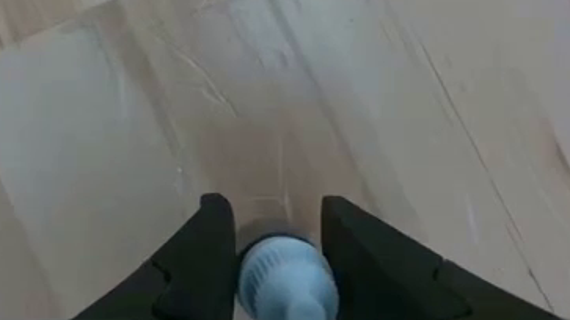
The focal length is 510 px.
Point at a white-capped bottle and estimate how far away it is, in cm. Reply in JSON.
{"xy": [286, 289], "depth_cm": 7.9}
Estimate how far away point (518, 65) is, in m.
0.135
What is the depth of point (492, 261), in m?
0.131
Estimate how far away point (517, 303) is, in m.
0.062
